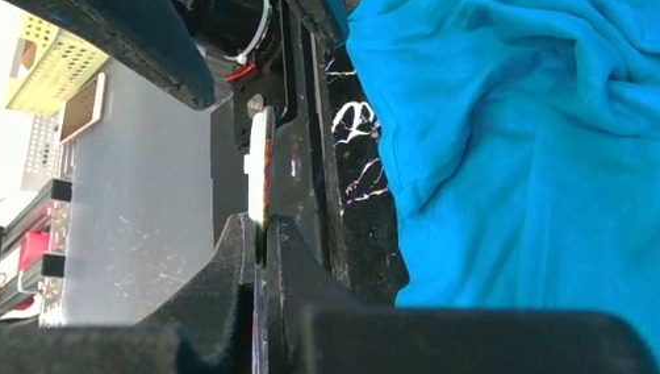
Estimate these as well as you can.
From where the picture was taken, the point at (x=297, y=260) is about 10.6 centimeters away.
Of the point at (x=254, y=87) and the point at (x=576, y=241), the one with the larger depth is the point at (x=254, y=87).
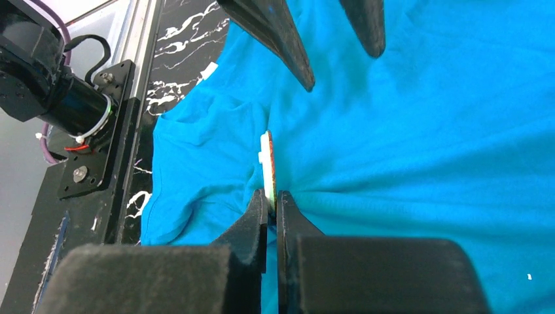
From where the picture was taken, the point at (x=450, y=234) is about 16.6 centimeters away.
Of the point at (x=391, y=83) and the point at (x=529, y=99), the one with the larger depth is the point at (x=391, y=83).
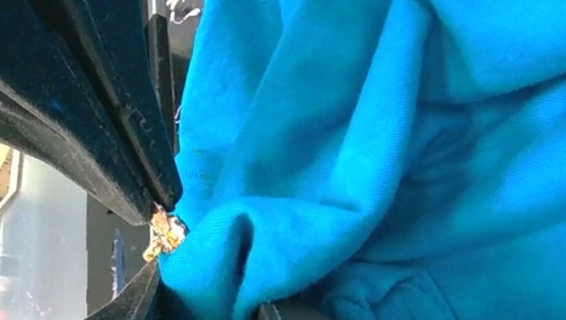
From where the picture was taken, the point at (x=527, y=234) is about 12.6 centimeters away.
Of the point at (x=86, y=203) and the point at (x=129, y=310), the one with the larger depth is the point at (x=86, y=203).
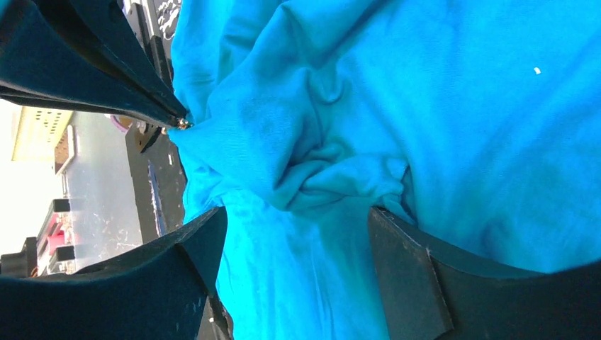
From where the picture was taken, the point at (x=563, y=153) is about 10.5 centimeters away.
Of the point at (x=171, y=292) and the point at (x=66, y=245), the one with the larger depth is the point at (x=66, y=245).
